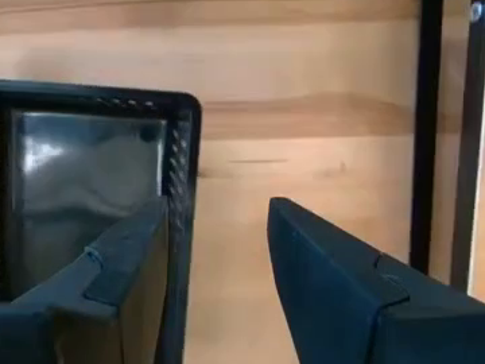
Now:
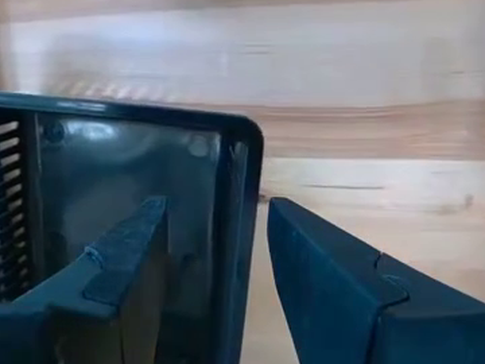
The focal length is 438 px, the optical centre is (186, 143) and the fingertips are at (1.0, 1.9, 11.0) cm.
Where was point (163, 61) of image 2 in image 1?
[116, 67]
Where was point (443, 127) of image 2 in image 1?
[321, 113]
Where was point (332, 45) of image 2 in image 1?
[242, 55]
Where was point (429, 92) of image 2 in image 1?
[311, 88]
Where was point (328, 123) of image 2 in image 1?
[240, 112]
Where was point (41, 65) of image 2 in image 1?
[14, 68]
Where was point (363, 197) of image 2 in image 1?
[271, 168]
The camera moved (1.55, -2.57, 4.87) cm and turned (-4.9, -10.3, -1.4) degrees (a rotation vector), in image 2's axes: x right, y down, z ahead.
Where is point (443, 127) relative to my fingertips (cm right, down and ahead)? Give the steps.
Same point in image 1: (321, 113)
Lens distortion: small
Corrected for the turn = (321, 113) rotated by (4.9, 10.3, 1.4) degrees = (416, 76)
Parallax in y = 76 - 127 = -51 px
Pixels from centre = 76 - 143 = -67 px
Depth = (focal length * move down - pixels from centre * move ahead) / parallax = (438 * (-2.57) - (-67) * 4.87) / (-51) = (-1125.66 - (-326.29)) / (-51) = -799.37 / (-51) = 15.7 cm
Right of the camera = (x - centre x) * depth / focal length = (443 - 186) * 15.7 / 438 = 9.2 cm
Down from the camera = (y - centre y) * depth / focal length = (127 - 143) * 15.7 / 438 = -0.6 cm
From the fingertips = (right, down, depth) - fingertips = (9.2, -0.6, 15.7) - (1.0, 1.9, 11.0) = (8.2, -2.5, 4.7) cm
If I closed now, would that point be between the fingertips? no
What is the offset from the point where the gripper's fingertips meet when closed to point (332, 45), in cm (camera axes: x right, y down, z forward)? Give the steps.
Same point in image 1: (242, 55)
Lens distortion: small
Corrected for the turn = (242, 55) rotated by (4.9, 10.3, 1.4) degrees = (330, 13)
Parallax in y = 13 - 45 = -32 px
Pixels from centre = 13 - 143 = -130 px
Depth = (focal length * move down - pixels from centre * move ahead) / parallax = (438 * (-2.57) - (-130) * 4.87) / (-32) = (-1125.66 - (-633.1)) / (-32) = -492.56 / (-32) = 15.4 cm
Right of the camera = (x - centre x) * depth / focal length = (332 - 186) * 15.4 / 438 = 5.1 cm
Down from the camera = (y - centre y) * depth / focal length = (45 - 143) * 15.4 / 438 = -3.4 cm
From the fingertips = (right, down, depth) - fingertips = (5.1, -3.4, 15.4) - (1.0, 1.9, 11.0) = (4.1, -5.3, 4.4) cm
If I closed now, would that point be between the fingertips? no
